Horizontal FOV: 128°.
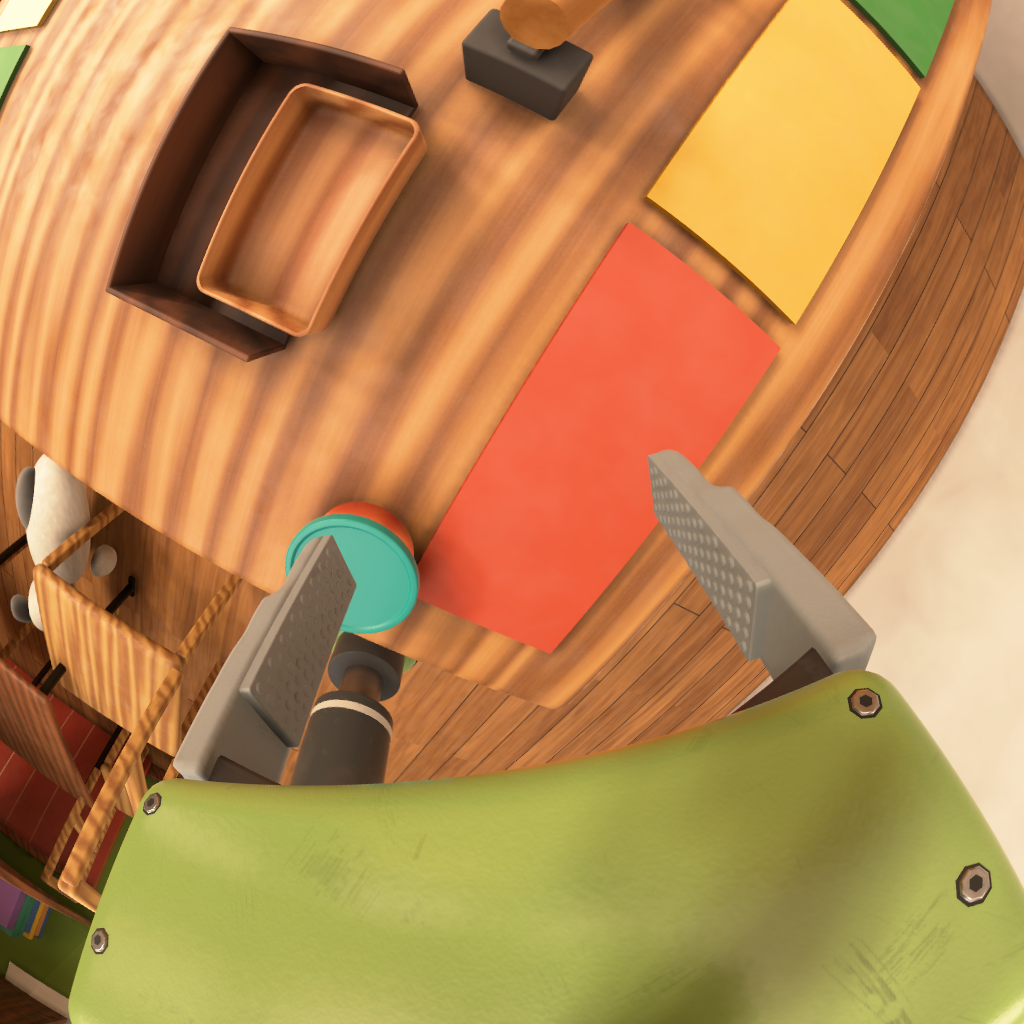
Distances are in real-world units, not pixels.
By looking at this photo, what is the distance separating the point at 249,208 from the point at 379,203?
0.328ft

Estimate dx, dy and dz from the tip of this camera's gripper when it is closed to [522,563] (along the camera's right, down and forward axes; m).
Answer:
(0.015, 0.037, 0.222)

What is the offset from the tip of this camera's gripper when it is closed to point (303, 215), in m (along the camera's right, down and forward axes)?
(-0.133, -0.202, 0.093)

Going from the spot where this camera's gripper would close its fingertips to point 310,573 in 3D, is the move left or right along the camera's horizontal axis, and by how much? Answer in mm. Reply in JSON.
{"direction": "left", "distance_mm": 53}

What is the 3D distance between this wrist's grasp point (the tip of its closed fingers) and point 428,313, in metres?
0.204

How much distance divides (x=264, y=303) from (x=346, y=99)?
0.147 metres

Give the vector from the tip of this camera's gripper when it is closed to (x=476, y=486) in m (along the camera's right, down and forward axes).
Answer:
(-0.020, -0.023, 0.190)

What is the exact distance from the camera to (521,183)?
0.817ft

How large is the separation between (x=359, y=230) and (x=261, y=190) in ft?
0.315

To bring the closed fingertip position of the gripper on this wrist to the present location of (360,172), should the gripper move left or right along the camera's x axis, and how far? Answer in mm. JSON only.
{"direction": "left", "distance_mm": 92}

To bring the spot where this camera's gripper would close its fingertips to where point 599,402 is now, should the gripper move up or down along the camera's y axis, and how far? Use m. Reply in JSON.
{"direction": "up", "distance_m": 0.081}

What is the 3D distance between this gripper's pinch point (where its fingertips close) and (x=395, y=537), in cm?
18.2

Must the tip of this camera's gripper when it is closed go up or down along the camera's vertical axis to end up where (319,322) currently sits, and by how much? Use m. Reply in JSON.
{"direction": "up", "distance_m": 0.122}

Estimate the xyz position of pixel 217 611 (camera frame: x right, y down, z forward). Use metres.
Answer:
(-0.826, 0.279, 1.082)

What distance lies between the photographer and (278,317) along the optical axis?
250 millimetres

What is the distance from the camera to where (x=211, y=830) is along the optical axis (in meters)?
0.039

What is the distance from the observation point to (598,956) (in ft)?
0.079

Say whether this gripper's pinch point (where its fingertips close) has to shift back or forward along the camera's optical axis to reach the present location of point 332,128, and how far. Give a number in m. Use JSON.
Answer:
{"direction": "forward", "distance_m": 0.066}

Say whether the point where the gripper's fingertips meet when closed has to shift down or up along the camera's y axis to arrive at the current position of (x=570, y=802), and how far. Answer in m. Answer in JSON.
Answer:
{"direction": "down", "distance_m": 0.024}

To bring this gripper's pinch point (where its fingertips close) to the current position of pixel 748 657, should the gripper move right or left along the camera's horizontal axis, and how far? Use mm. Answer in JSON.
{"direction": "right", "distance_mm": 56}
